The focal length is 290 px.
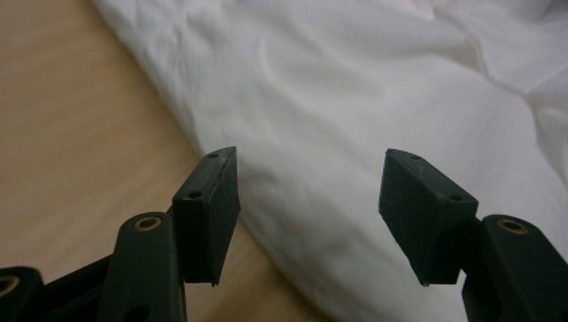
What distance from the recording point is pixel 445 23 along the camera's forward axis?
11.30 inches

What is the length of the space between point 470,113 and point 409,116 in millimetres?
51

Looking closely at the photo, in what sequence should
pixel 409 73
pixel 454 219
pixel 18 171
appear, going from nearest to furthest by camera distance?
pixel 454 219 < pixel 18 171 < pixel 409 73

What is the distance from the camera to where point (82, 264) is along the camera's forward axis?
0.491 feet

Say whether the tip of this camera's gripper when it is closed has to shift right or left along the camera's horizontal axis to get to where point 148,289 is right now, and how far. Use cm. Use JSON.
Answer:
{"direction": "left", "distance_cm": 3.3}

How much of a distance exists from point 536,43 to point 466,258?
12.63 inches

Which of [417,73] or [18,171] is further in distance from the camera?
[417,73]

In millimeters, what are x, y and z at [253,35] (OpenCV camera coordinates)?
(-25, -105, 243)

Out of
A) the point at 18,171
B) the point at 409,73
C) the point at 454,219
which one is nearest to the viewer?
the point at 454,219

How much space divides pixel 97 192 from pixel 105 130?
0.045m

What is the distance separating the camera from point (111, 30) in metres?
0.242

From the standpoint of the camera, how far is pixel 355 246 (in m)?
0.160

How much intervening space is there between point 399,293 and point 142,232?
0.449 ft

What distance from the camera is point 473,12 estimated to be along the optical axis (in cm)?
30.2

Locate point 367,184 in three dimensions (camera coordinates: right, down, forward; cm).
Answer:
(5.2, 1.4, 18.2)

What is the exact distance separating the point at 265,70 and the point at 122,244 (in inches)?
7.41

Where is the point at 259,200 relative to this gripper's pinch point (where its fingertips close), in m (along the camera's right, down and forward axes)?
(-0.024, 0.016, 0.060)

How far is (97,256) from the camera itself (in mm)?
152

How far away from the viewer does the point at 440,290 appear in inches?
5.89

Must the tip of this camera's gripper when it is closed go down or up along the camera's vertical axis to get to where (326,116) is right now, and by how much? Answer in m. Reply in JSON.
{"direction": "up", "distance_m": 0.040}

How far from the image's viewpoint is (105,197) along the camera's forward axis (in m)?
0.168

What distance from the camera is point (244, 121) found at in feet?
0.661

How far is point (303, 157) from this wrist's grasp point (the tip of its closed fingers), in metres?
0.078

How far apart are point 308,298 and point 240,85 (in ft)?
0.493

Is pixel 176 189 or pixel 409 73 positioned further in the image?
pixel 409 73

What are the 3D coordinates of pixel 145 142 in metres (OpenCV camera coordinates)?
(-0.091, -0.012, 0.189)

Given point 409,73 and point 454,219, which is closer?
point 454,219
